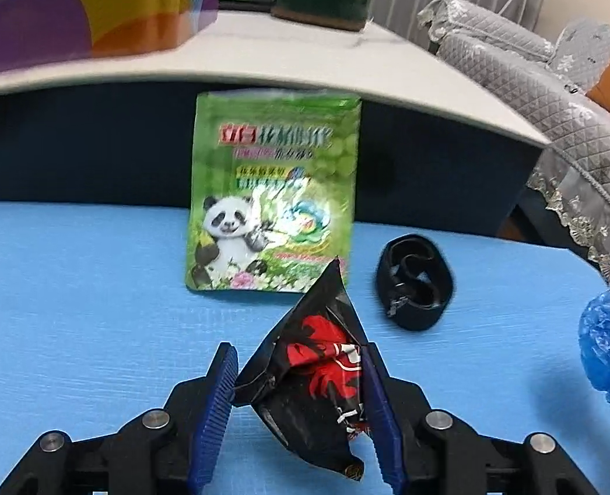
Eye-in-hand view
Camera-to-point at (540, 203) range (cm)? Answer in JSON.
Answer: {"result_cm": 80.4}
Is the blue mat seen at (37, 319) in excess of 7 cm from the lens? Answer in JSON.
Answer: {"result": true}
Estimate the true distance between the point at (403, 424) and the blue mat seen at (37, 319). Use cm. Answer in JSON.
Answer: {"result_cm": 19.0}
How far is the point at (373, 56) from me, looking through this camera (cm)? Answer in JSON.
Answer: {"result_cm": 30.6}
